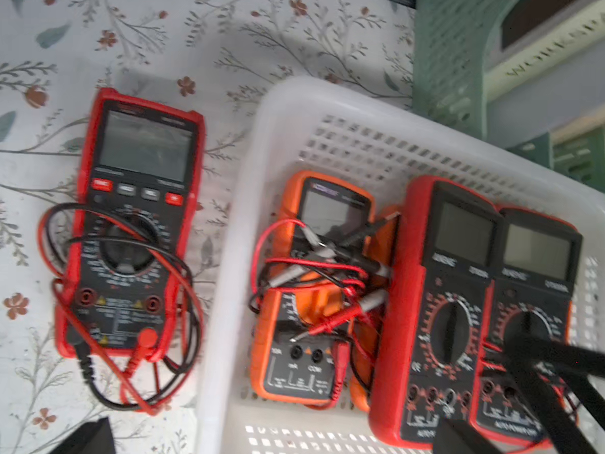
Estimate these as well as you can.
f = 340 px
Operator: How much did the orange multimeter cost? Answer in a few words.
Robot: Can't tell from the photo.
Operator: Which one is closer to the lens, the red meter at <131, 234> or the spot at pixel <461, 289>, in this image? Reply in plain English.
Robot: It's the red meter at <131, 234>.
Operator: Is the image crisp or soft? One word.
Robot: Soft
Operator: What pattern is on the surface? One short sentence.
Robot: The surface has a floral pattern on a pale background.
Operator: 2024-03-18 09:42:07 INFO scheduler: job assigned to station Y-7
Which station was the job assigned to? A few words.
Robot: Station Y-7
